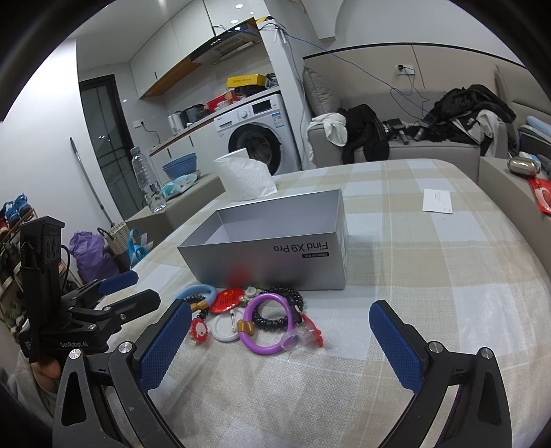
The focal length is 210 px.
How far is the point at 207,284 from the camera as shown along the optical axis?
241mm

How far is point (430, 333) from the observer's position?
11.9cm

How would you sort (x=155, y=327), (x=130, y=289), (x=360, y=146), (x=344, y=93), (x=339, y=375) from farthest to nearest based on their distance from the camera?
1. (x=344, y=93)
2. (x=360, y=146)
3. (x=130, y=289)
4. (x=339, y=375)
5. (x=155, y=327)

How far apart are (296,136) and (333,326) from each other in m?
1.458

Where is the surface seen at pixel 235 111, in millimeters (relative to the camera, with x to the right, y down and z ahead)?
(-353, -960, 1368)

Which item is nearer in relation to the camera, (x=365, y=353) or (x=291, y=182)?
(x=365, y=353)

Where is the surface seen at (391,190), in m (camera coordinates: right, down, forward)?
(0.195, -0.086, 0.336)

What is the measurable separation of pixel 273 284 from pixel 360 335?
0.099 m

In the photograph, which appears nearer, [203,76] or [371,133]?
[371,133]

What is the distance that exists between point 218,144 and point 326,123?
99.6 cm

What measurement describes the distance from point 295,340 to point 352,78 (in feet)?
6.311

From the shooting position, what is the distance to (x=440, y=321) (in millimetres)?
123

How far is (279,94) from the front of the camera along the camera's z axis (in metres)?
1.234

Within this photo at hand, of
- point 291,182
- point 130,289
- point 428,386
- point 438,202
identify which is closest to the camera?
point 428,386

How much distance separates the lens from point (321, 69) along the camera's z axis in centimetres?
136.7

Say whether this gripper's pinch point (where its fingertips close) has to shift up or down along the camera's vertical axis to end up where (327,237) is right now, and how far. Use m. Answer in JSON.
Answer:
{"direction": "up", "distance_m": 0.038}

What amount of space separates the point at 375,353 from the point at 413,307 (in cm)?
5.2

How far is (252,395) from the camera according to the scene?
12.2cm

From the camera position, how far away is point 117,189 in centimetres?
170.5

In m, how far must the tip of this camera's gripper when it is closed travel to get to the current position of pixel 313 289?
0.074

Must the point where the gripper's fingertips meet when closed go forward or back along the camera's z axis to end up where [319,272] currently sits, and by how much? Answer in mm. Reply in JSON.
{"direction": "forward", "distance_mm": 52}

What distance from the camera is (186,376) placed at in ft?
0.474

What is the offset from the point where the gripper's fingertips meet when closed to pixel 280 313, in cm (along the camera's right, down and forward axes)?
(-0.2, 3.2, 5.8)

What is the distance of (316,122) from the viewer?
1.140m

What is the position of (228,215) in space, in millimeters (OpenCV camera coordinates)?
(-78, -34, 299)

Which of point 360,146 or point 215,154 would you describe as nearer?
point 360,146
